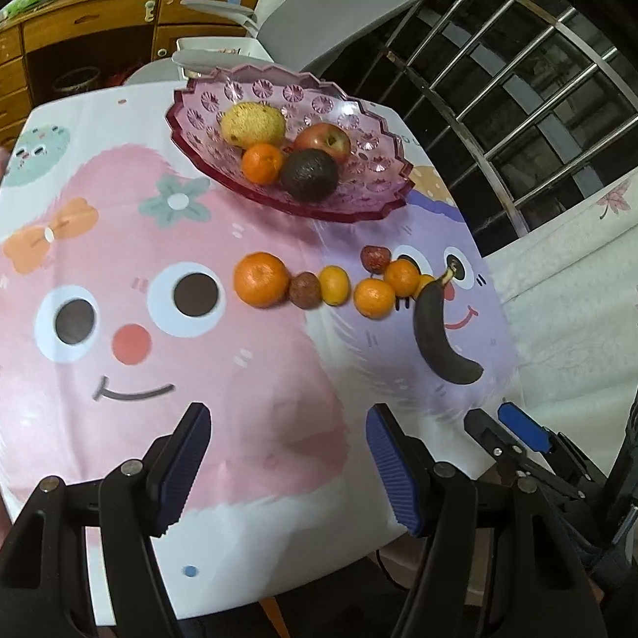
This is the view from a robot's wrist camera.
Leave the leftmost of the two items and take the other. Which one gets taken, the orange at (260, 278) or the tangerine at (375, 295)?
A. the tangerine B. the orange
A
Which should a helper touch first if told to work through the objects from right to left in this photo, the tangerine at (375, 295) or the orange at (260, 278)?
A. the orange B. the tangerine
B
